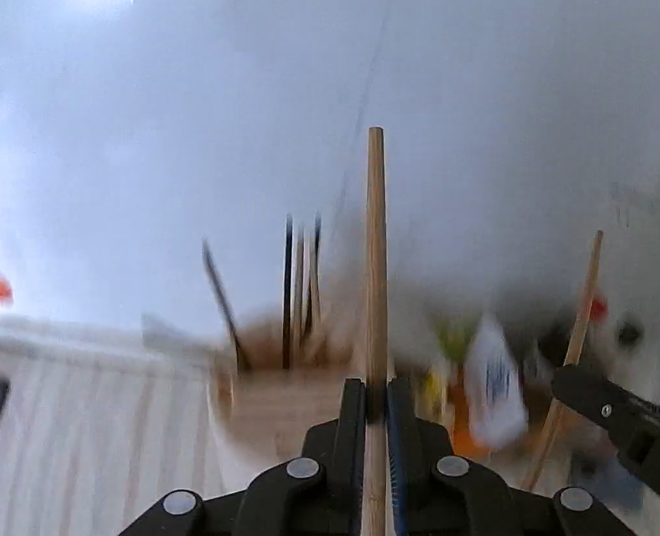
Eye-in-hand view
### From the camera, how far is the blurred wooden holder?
0.291 m

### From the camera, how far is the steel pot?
can't see any steel pot

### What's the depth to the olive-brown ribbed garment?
no olive-brown ribbed garment visible

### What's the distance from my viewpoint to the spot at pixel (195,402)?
0.465 m

